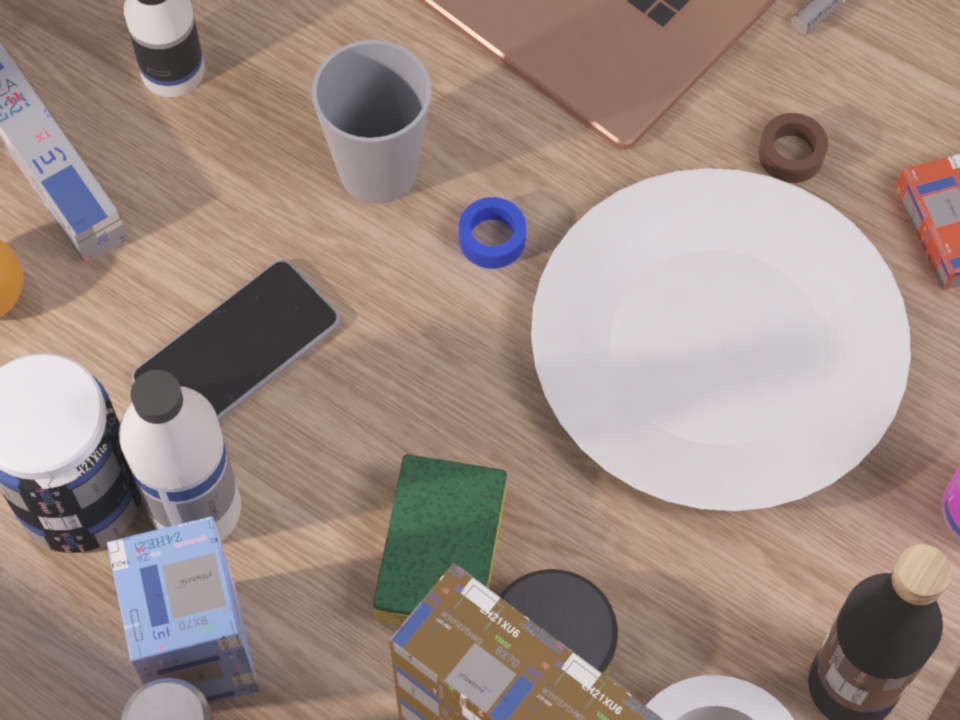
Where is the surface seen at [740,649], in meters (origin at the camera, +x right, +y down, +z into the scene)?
(0.173, 0.193, 1.345)

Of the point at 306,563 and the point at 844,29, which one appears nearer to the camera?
the point at 306,563

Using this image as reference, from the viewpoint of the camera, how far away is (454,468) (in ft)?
4.47

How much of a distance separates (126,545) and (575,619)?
29.5cm

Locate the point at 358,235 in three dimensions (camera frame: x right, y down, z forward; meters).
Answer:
(-0.089, -0.091, 1.474)

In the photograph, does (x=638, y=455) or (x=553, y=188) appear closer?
(x=638, y=455)

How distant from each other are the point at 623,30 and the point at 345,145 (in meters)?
0.27

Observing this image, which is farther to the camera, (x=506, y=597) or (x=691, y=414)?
(x=691, y=414)

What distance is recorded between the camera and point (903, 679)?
1.22 metres

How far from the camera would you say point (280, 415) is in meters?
1.41

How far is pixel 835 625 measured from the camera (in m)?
1.24

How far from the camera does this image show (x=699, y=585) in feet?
4.47

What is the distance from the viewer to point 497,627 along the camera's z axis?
41.62 inches

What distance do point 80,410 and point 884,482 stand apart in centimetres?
54.8

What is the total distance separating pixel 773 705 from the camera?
50.38 inches

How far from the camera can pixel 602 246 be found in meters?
1.45

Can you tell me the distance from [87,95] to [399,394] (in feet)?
1.12
